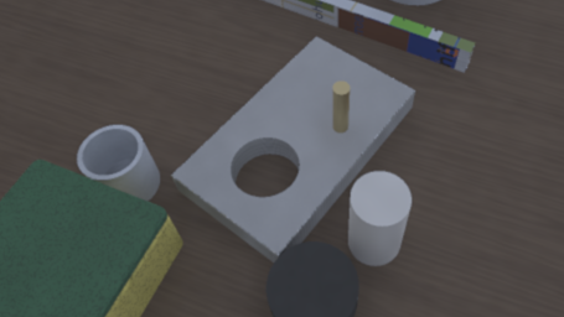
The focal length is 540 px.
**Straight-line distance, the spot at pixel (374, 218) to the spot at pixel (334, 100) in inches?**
3

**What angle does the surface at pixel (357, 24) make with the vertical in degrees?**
0

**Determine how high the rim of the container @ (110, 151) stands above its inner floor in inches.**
1

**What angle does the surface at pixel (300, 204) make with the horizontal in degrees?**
0

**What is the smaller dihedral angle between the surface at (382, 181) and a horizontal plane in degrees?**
0

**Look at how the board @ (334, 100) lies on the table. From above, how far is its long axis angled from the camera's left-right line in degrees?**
50

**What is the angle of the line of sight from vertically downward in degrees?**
31

